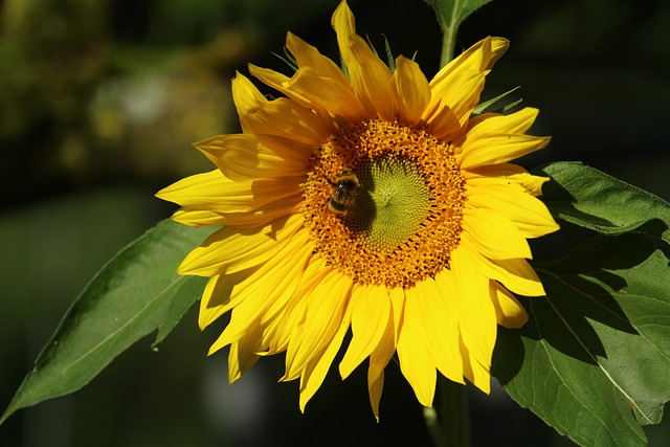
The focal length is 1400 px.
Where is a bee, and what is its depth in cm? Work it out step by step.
Location: (343, 193)
Endpoints: (335, 213), (351, 171)
Apparent size = √((351 − 335)² + (213 − 171)²) = 45 px
Actual size ≈ 1.7 cm
Depth = focal length × actual size ÷ apparent size = 1400 × 1.7 ÷ 45 = 52.9 cm
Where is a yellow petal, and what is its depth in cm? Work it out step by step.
Location: (229, 193)
Endpoints: (156, 193), (300, 193)
Apparent size = 300 − 156 = 144 px
Actual size ≈ 5.1 cm
Depth = focal length × actual size ÷ apparent size = 1400 × 5.1 ÷ 144 = 49.6 cm
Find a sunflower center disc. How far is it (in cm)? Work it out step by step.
Location: (385, 203)
Endpoints: (348, 128), (423, 278)
Apparent size = √((423 − 348)² + (278 − 128)²) = 168 px
Actual size ≈ 6.3 cm
Depth = focal length × actual size ÷ apparent size = 1400 × 6.3 ÷ 168 = 52.5 cm
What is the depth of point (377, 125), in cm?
51.1
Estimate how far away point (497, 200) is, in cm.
48.0
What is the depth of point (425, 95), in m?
0.477
